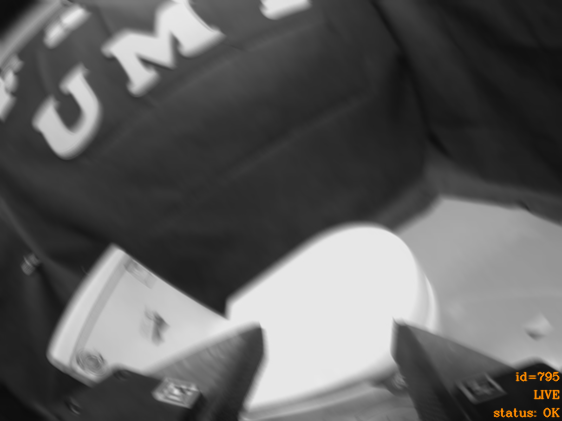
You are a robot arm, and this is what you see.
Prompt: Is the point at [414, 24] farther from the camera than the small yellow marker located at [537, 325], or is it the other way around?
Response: Farther: the point at [414, 24]

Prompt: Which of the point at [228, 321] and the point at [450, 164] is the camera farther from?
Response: It would be the point at [450, 164].

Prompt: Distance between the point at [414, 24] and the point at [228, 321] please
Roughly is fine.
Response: About 1.08 m apart.

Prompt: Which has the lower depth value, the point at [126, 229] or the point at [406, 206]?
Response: Should be the point at [126, 229].

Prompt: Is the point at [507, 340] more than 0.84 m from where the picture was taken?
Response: No

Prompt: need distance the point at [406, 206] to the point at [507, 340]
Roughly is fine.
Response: ~0.75 m

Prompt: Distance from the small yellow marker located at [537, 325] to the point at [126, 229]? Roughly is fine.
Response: Best guess: 1.33 m.

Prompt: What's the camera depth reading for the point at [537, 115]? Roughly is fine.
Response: About 0.43 m from the camera.

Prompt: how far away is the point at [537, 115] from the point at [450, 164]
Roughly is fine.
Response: It's about 0.52 m.

